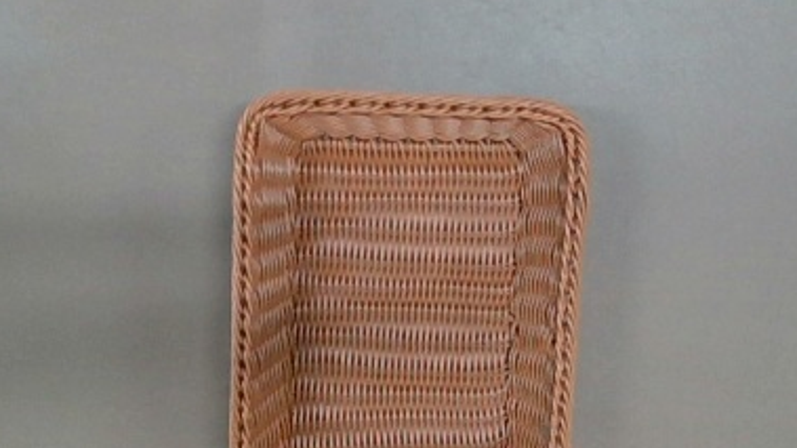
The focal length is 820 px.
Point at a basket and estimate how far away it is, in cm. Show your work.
Position in the image: (406, 228)
Edge pixels: (235, 323), (575, 332)
Size in the image = √((575 - 235)² + (332 - 323)²) = 340 px
Real size ≈ 24.0 cm
Depth = focal length · real size / size in the image = 820 · 24.0 / 340 = 57.9 cm
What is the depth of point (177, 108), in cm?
61.1
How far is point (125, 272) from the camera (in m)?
0.626
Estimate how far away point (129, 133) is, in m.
0.613
